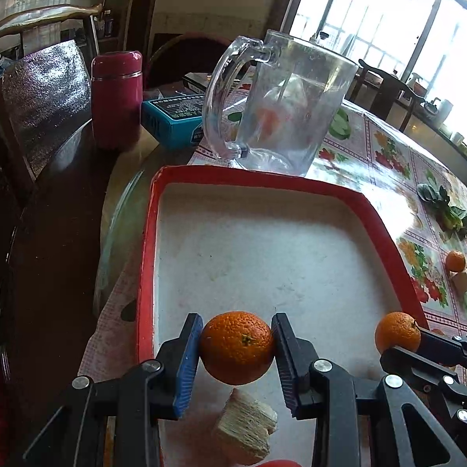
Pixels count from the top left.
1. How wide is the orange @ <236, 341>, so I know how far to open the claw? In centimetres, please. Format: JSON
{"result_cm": 3.4}
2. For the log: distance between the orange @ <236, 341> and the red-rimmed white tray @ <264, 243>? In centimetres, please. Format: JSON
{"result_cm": 10.4}
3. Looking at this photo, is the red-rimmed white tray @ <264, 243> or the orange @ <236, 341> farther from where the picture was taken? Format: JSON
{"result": "red-rimmed white tray"}
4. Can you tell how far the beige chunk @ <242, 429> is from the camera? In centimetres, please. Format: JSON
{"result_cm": 8.8}
